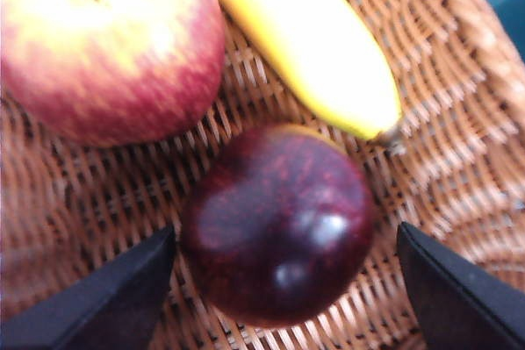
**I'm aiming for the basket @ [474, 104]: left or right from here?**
Right.

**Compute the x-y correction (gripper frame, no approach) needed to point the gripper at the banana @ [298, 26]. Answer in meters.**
Right 0.003m, up 0.059m.

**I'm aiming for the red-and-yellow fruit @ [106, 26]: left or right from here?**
Left.

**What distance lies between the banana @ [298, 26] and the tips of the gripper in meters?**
~0.073m.

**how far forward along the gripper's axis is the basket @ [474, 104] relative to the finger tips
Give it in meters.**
~0.030m.

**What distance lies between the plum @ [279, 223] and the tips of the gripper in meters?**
~0.024m.

